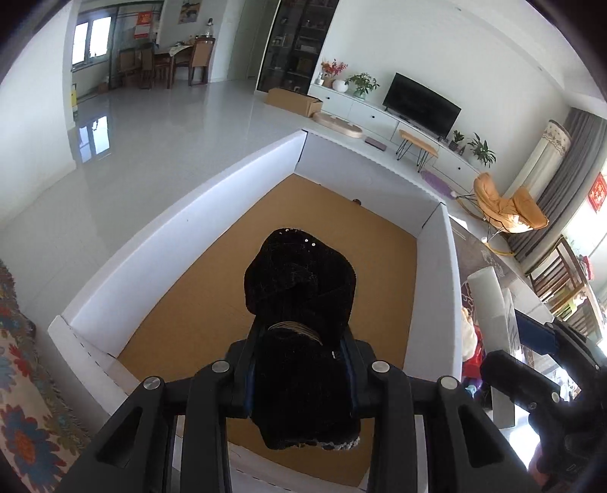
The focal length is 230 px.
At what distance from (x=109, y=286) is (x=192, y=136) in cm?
185.1

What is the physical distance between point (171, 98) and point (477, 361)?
136.72 inches

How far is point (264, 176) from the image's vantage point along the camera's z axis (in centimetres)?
33.0

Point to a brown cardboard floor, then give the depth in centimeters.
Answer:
[212, 281], 25.5 centimeters

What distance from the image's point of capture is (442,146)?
2.078 metres

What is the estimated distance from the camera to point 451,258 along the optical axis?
9.98 inches

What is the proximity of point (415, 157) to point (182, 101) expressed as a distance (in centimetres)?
287.4

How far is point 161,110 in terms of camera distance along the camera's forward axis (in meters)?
1.819

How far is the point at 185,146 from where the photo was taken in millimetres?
1415

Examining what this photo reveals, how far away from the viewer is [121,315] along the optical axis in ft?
0.540

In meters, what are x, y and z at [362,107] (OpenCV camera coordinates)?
(0.774, -1.858, 2.241)

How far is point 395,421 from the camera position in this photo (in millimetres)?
52

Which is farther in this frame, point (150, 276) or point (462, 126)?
point (462, 126)

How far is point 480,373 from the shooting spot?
0.791ft

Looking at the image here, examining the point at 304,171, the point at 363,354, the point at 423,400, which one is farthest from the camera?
the point at 304,171

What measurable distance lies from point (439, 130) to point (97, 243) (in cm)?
327.6

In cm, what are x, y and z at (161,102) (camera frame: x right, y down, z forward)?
(-165.3, -197.4, 199.2)

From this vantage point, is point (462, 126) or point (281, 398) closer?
point (281, 398)
